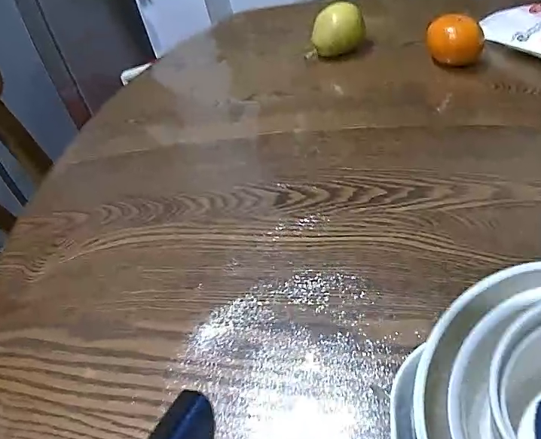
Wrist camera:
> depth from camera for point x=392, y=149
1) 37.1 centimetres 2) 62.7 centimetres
1
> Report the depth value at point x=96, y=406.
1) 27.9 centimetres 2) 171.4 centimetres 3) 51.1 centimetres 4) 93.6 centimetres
1
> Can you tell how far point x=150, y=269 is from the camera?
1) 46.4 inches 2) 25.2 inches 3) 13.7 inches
3
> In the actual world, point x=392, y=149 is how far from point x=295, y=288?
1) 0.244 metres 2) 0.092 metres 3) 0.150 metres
3
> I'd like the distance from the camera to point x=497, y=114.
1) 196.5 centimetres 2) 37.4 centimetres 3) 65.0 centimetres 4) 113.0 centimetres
2
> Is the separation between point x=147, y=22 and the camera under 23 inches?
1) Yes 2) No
2
